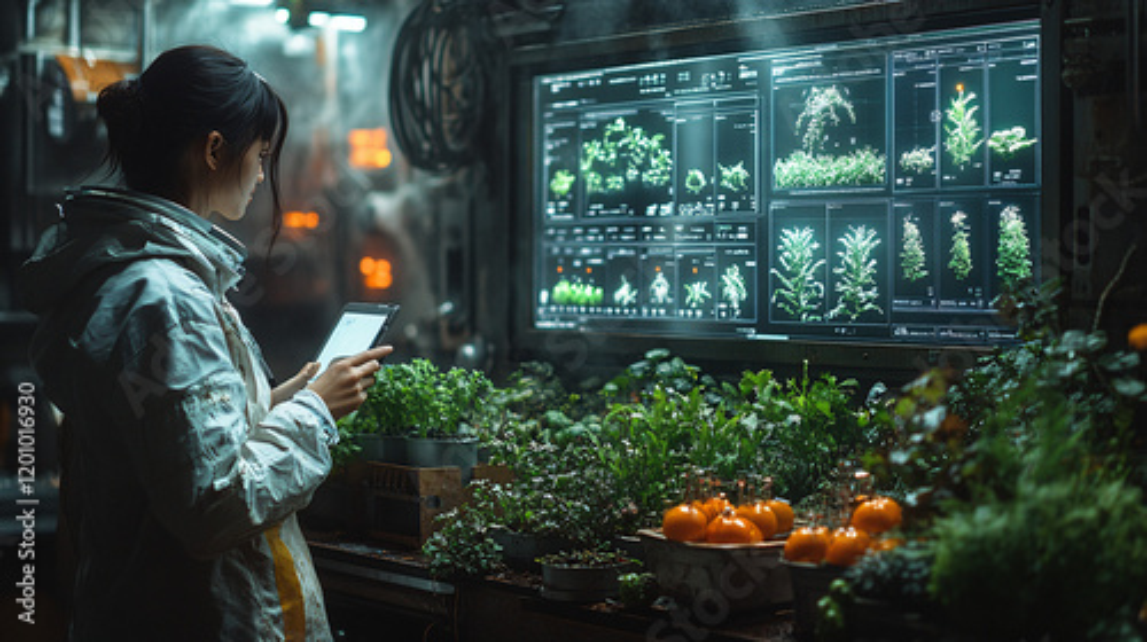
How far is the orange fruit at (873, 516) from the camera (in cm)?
253.9
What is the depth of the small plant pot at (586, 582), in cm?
292.2
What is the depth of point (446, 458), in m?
3.656
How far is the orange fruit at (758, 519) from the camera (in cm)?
281.2
